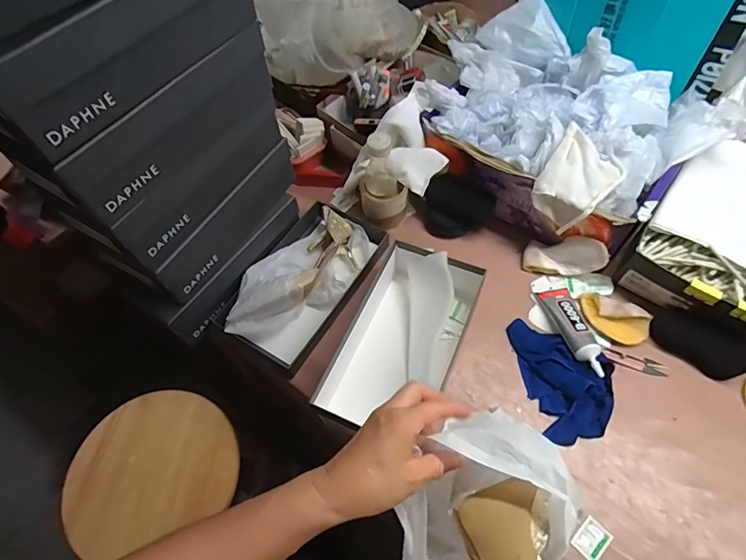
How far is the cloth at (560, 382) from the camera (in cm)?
65.6
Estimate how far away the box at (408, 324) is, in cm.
68.2
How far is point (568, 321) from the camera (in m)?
0.677
